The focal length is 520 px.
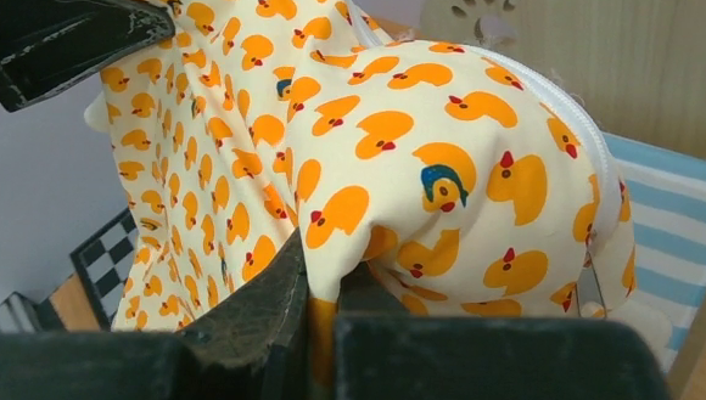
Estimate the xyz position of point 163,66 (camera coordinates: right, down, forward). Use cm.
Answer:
(-9.8, -6.9, 26.4)

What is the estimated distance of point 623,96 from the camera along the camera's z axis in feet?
1.621

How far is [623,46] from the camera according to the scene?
450 millimetres

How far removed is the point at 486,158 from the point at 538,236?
2.3cm

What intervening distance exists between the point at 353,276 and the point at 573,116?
2.94 inches

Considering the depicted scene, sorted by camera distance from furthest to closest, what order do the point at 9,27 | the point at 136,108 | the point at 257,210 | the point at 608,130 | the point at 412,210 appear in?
the point at 608,130, the point at 136,108, the point at 9,27, the point at 257,210, the point at 412,210

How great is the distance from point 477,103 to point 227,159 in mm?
111

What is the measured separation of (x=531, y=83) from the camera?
0.456ft

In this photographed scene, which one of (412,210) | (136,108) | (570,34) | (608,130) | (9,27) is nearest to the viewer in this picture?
(412,210)

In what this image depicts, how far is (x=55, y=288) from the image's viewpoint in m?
0.856

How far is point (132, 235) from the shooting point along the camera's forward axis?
2.452 feet

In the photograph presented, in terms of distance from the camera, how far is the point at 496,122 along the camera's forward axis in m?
0.117

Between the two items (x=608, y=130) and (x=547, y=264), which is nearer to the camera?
(x=547, y=264)

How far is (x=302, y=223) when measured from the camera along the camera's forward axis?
0.111 metres

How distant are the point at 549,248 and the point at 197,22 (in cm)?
19.6

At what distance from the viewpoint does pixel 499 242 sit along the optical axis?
11.5 cm

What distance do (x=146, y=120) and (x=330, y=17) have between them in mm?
146

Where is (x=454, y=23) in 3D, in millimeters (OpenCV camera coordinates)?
(110, -191, 558)

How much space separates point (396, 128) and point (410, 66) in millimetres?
27

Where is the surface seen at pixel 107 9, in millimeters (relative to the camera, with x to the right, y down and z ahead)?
(-115, -90, 238)

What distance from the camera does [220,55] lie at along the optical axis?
0.225 m

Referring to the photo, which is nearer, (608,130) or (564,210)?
(564,210)

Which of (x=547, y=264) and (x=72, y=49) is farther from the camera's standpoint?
(x=72, y=49)
